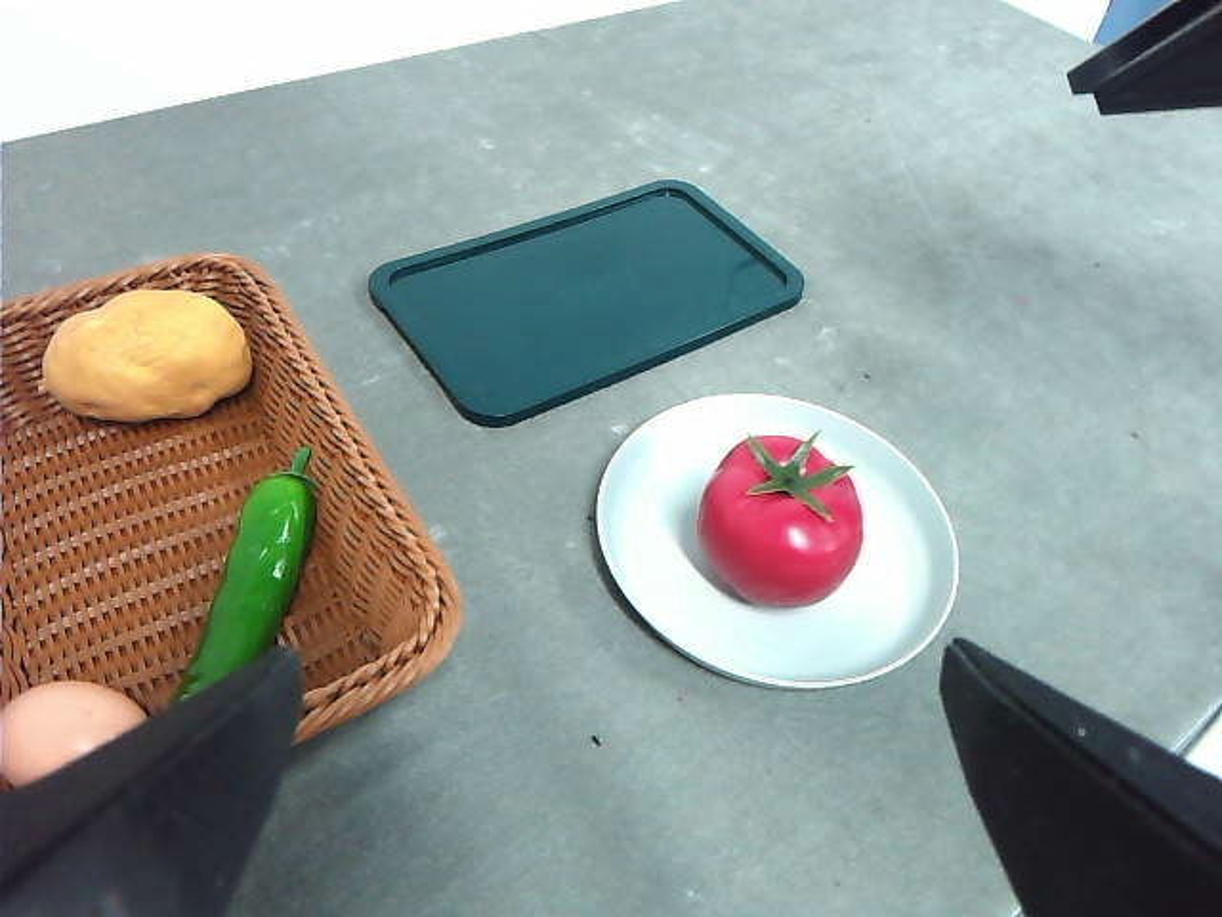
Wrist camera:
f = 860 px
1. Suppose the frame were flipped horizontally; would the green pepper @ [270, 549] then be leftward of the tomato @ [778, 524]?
No
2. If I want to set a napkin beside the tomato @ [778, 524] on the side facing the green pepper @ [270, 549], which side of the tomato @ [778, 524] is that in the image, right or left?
Left
